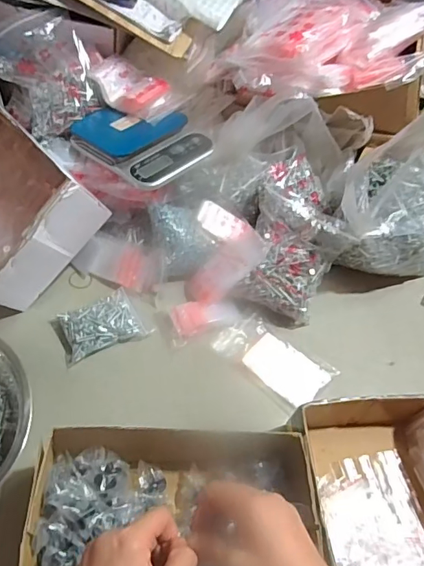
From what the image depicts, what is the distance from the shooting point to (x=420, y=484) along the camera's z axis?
0.558m

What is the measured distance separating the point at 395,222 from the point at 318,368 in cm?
21.8

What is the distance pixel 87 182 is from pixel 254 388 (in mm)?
382

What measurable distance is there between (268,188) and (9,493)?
1.736 ft

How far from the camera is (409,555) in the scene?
513mm

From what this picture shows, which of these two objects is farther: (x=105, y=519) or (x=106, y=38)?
(x=106, y=38)

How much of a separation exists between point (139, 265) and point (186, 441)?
0.271 m

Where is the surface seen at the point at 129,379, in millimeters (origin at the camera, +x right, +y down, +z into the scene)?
(-115, 133, 633)

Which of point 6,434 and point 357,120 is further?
point 357,120

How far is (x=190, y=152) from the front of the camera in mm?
681

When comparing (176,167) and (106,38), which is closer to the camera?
(176,167)

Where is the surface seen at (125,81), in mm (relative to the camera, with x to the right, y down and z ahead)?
(-132, -299, 722)

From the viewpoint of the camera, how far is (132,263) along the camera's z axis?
2.264ft

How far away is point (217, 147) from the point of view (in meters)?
0.690

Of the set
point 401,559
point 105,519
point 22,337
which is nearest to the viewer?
point 105,519

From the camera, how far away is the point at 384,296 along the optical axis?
2.395ft

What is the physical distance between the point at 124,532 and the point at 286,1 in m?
0.753

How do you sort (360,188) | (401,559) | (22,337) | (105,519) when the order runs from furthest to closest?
1. (360,188)
2. (22,337)
3. (401,559)
4. (105,519)

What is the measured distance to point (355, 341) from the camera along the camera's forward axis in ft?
2.226

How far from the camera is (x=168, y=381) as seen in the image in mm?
637

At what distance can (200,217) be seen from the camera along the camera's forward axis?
2.257 feet

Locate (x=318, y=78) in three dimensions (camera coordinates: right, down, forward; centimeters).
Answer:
(15.1, -29.1, 70.3)

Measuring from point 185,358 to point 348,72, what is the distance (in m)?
0.486
